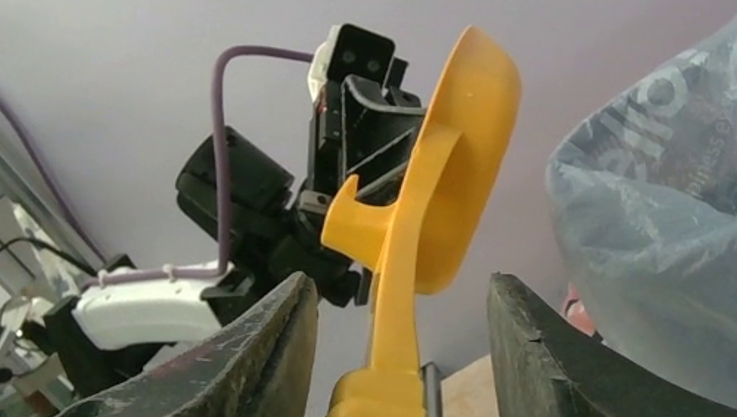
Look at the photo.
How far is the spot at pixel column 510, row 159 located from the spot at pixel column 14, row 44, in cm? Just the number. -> 63.5
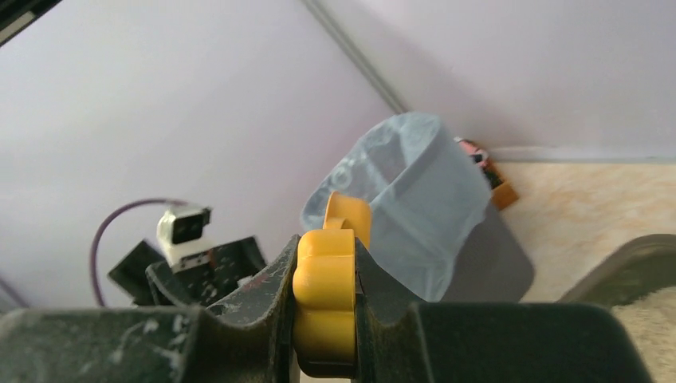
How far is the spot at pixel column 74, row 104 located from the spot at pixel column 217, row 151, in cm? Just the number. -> 31.6
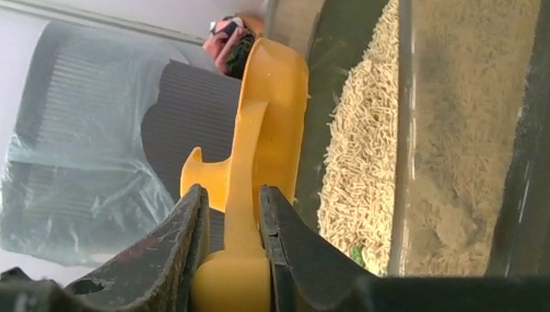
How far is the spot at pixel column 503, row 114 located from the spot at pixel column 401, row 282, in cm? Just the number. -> 15.5
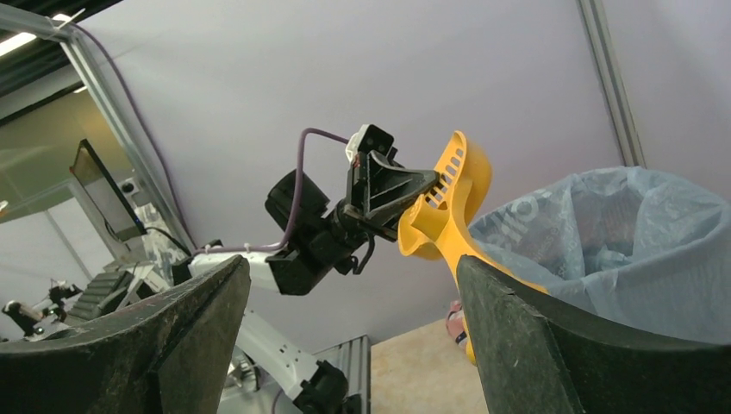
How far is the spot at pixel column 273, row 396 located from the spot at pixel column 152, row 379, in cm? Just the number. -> 91.0
